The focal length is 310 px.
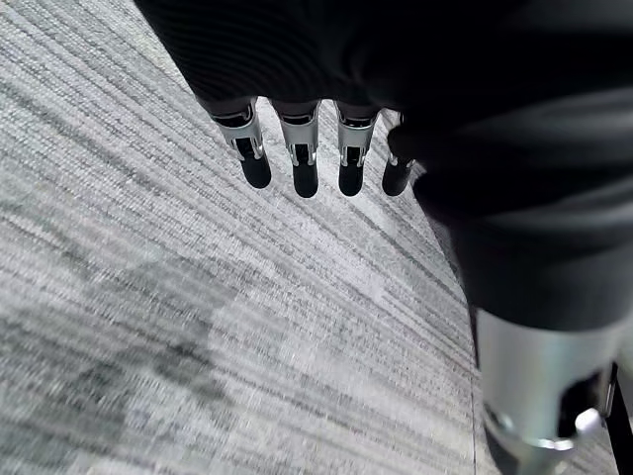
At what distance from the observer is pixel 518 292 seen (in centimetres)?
6.4

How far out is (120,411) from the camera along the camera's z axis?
22.1cm

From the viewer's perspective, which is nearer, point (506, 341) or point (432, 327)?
point (506, 341)

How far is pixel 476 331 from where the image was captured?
0.080 meters

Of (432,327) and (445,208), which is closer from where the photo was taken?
(445,208)

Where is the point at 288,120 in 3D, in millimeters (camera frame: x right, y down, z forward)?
(-16, -60, 138)

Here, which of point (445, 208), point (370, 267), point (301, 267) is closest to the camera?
point (445, 208)

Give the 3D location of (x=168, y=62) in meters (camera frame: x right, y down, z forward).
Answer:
(-0.177, -0.220, 0.355)

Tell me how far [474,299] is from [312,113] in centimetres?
10.3

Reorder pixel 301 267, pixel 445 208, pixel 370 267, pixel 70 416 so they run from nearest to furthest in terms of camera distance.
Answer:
pixel 445 208 → pixel 70 416 → pixel 301 267 → pixel 370 267

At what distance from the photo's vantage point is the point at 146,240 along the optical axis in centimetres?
27.3

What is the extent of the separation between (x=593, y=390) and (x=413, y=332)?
0.445 metres

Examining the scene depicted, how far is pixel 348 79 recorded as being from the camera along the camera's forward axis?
69 mm

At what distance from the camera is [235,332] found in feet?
0.978

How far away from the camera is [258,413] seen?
0.286 meters

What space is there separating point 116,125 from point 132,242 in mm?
118

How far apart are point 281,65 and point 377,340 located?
0.405 meters

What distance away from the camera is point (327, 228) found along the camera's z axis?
447mm

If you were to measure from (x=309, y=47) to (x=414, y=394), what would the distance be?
1.544 ft

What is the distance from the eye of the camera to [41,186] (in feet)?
0.772

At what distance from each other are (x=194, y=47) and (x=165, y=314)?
237 mm

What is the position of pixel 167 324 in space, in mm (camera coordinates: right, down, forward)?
(-131, 58, 261)

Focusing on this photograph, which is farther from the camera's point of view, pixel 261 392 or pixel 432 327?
pixel 432 327
